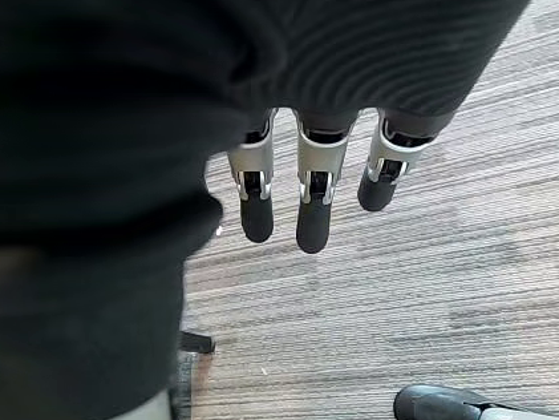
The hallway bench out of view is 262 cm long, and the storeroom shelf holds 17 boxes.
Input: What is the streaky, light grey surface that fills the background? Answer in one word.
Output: Floor
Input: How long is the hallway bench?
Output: The hallway bench is 262 cm long.
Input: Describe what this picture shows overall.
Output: A black robotic hand fills the upper and left parts of the view, with three metal-jointed, dark-tipped fingers pointing down. Below it is a grey, streaky carpet-like floor. Another dark, rounded part with some metal pokes in at the bottom right.
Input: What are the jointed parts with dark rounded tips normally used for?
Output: Gripping and holding objects
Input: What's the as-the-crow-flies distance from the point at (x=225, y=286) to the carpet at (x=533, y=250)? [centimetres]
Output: Roughly 44.7 centimetres
